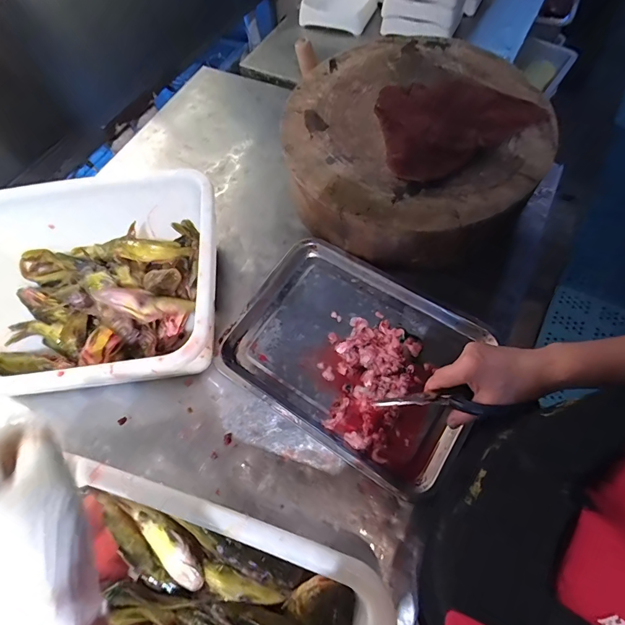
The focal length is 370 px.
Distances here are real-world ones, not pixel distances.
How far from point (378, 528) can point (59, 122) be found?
53.95 inches

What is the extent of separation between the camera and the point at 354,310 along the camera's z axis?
56.0 cm

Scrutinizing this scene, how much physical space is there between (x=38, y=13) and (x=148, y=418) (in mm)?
1239

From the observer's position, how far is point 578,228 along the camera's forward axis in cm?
133.9

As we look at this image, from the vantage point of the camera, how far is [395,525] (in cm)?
44.0

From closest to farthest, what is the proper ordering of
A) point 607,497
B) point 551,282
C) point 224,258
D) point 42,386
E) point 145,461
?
1. point 607,497
2. point 42,386
3. point 145,461
4. point 224,258
5. point 551,282

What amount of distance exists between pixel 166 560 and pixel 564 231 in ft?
5.016

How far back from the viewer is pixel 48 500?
0.732 ft

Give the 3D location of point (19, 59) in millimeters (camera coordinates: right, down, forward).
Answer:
(-793, -684, 1007)

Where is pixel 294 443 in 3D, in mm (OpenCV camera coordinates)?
(-24, 172, 488)

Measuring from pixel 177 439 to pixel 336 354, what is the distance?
0.811 ft

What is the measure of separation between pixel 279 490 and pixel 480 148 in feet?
1.746

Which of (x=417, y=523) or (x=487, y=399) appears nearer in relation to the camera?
(x=487, y=399)

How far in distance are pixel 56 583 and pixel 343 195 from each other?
480 millimetres

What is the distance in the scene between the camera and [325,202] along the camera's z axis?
513mm

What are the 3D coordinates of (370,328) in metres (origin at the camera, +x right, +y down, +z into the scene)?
(0.084, 0.023, 0.541)

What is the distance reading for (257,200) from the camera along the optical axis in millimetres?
675

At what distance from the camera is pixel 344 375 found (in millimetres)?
519

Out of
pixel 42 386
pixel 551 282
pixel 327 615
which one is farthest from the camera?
pixel 551 282

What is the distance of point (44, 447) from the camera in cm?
25.4

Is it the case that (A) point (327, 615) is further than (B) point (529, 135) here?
No

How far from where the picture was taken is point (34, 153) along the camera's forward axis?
117.0cm

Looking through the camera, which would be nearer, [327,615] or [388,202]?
[327,615]
